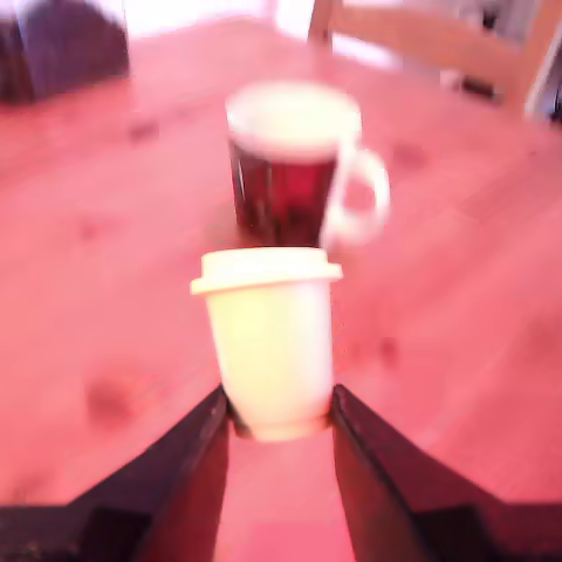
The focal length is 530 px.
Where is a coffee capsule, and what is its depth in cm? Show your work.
Position in the image: (271, 340)
Endpoints: (266, 247), (266, 440)
Size in pixels = 440 - 247 = 193 px
True size ≈ 4.1 cm
Distance = focal length · true size / size in pixels = 530 · 4.1 / 193 = 11.3 cm
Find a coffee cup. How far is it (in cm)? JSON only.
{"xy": [295, 164], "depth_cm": 28.6}
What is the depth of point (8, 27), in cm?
43.6
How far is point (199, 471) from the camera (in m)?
0.10
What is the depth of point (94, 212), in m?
0.37
